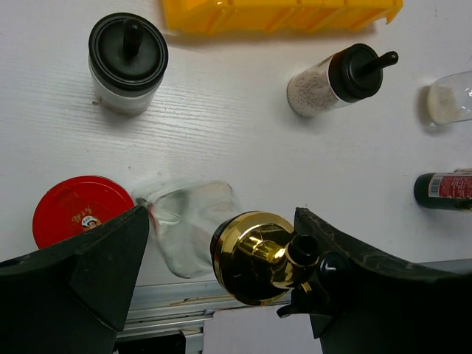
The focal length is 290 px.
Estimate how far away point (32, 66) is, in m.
0.296
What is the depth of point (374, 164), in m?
0.478
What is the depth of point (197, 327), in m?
0.364
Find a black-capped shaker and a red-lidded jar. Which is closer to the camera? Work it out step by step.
Black-capped shaker: pixel (127, 51), depth ≈ 22.2 cm
Red-lidded jar: pixel (77, 210), depth ≈ 19.3 cm
Compare the depths: 19.3 < 22.2
Closer to the camera: red-lidded jar
